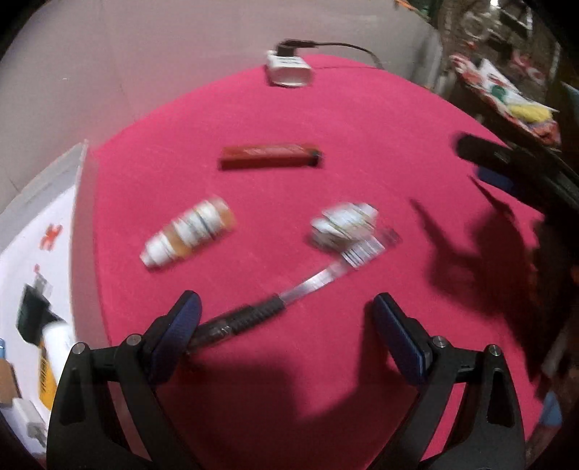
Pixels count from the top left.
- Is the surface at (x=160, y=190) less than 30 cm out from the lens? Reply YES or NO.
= YES
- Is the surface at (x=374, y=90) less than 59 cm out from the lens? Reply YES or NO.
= YES
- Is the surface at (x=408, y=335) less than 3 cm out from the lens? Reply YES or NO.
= NO
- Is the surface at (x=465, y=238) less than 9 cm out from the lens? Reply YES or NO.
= NO
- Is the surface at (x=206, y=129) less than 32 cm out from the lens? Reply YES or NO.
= YES
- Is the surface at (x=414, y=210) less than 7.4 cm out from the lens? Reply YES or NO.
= NO
